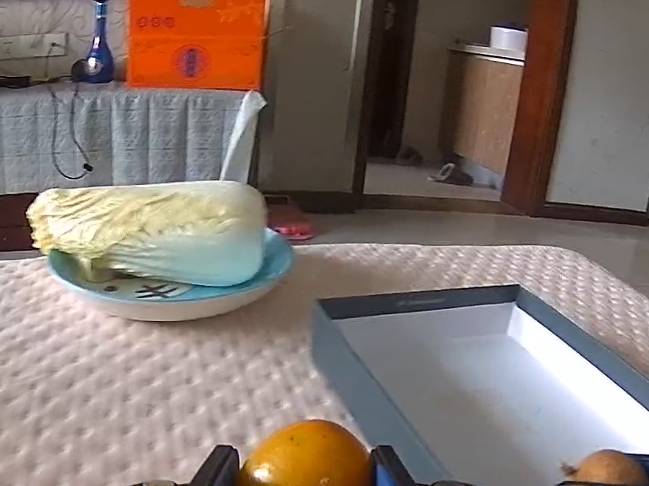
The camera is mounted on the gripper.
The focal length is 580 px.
Input: What's smaller in real life, the small orange @ [304, 483] or the cabbage?
Output: The small orange.
Input: To be placed on the cabbage, does the small orange @ [304, 483] have to go down or up in the frame?
Output: Up.
Input: With the small orange @ [304, 483] as the goal, is the required motion of the blue plate @ [145, 306] to the left or to the right in the image?
Output: Right.
